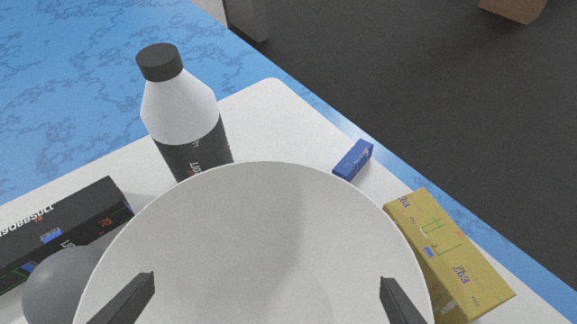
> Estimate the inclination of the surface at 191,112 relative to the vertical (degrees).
30°.
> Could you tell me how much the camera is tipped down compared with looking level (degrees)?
51°.
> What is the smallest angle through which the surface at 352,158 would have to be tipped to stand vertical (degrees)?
89°.
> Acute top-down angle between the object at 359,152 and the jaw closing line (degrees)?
52°.
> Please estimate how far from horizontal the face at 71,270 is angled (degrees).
23°.
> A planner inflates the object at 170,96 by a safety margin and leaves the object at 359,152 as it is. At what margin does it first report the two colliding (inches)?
4 inches.
